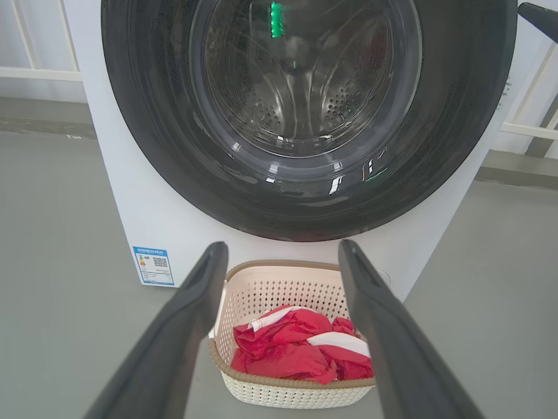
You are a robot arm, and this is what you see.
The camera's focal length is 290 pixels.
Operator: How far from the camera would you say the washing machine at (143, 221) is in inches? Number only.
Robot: 19.4
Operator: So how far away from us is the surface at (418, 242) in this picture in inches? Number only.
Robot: 19.5
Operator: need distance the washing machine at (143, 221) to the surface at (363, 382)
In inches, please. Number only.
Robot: 16.4
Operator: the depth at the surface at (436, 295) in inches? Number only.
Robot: 25.6
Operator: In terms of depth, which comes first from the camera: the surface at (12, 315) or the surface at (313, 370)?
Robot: surface at (313, 370)
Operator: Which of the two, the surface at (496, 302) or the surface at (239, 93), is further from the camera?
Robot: surface at (496, 302)
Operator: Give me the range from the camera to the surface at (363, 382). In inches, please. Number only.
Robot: 14.1
